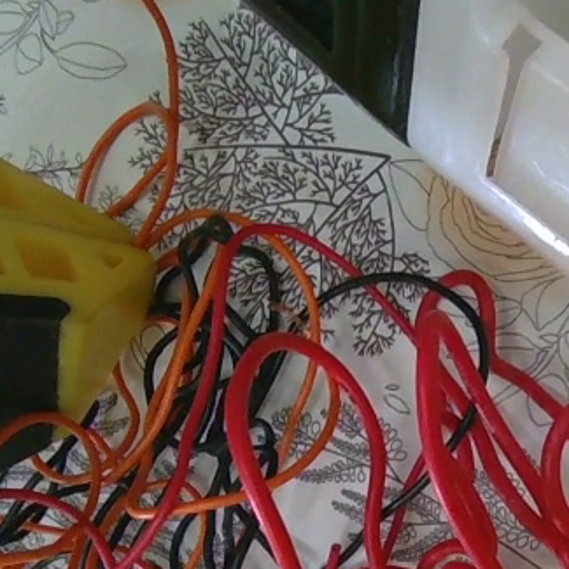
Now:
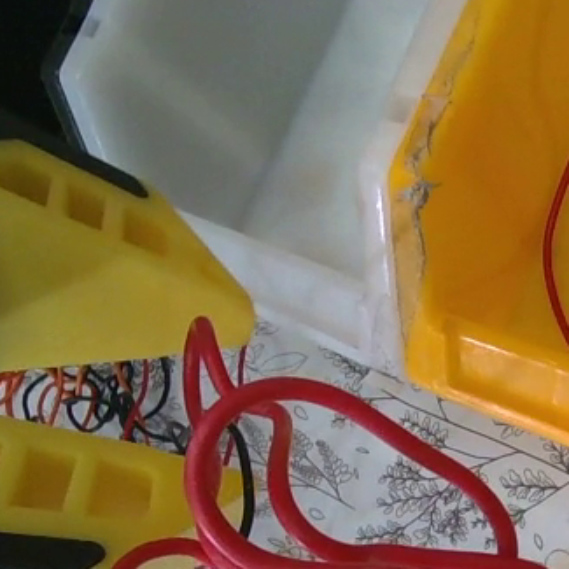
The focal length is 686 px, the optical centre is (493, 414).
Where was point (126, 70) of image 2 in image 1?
out of view
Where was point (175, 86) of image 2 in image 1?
out of view
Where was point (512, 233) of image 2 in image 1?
out of view
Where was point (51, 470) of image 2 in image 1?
moved
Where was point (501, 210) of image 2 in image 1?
out of view
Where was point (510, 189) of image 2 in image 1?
out of view
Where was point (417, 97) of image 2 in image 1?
out of view
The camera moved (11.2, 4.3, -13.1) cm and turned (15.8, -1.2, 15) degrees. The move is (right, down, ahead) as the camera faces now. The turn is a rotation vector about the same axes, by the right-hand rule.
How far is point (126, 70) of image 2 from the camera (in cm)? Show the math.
Match in image 1: out of view, so can't triangulate
Estimated depth ~ 20.3 cm
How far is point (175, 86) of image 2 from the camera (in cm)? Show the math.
Match in image 1: out of view, so can't triangulate
Estimated depth ~ 21.8 cm
